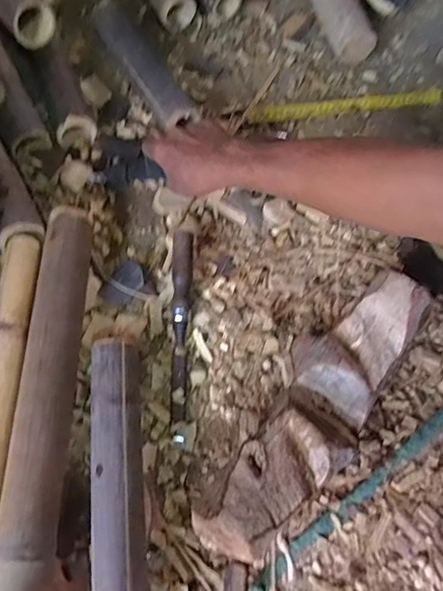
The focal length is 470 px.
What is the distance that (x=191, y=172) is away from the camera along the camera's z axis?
520 millimetres

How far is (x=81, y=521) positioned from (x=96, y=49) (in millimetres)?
674

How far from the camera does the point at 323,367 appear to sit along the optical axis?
48.7 cm

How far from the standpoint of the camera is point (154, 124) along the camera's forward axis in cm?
64.7

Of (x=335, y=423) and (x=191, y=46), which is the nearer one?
(x=335, y=423)

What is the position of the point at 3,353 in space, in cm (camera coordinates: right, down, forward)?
(-22.6, 6.0, 48.1)

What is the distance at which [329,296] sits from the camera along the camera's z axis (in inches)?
22.61

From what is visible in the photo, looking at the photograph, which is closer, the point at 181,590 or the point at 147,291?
the point at 181,590

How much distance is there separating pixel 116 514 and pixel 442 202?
376 mm

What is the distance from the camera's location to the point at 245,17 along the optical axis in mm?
779

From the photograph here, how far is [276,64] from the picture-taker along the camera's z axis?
725mm

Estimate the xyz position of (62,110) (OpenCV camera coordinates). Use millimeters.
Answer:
(-214, -250, 615)

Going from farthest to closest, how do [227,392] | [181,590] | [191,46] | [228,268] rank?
1. [191,46]
2. [228,268]
3. [227,392]
4. [181,590]

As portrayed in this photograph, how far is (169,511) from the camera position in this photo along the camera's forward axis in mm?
478

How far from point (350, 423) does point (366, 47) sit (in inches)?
20.85

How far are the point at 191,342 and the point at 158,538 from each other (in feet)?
0.65

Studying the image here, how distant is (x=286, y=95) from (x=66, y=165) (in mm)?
346

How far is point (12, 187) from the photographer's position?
22.09 inches

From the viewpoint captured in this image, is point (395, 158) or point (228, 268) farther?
point (228, 268)

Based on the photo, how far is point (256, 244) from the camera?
602 millimetres

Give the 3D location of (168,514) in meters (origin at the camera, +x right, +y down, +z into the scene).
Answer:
(-0.053, 0.217, 0.476)

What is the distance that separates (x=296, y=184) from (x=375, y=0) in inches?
20.27

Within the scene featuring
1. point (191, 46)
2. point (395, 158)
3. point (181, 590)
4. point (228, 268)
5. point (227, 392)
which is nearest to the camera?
point (395, 158)
